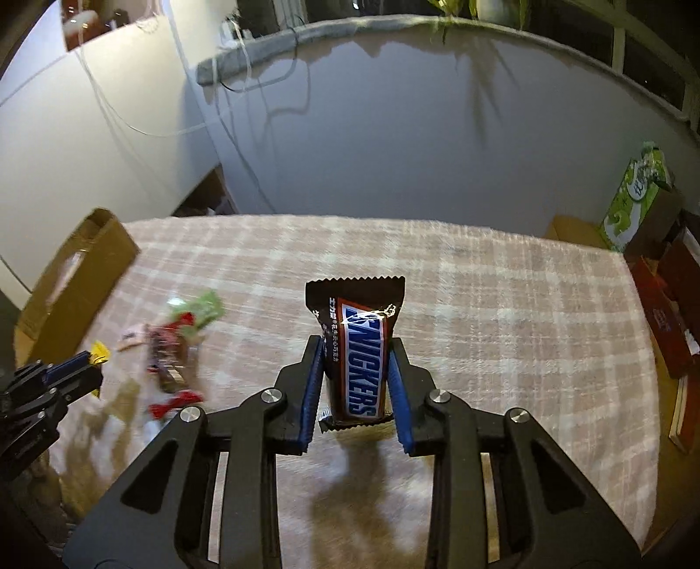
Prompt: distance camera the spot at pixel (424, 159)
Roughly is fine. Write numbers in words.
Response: fifty-seven centimetres

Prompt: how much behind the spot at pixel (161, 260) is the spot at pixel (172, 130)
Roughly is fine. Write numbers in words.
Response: twenty-four centimetres

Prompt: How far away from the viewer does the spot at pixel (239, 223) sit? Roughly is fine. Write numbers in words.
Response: twenty-seven centimetres

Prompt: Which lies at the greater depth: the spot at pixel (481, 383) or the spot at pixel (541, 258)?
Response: the spot at pixel (541, 258)

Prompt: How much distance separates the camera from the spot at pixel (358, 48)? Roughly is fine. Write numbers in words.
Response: forty centimetres

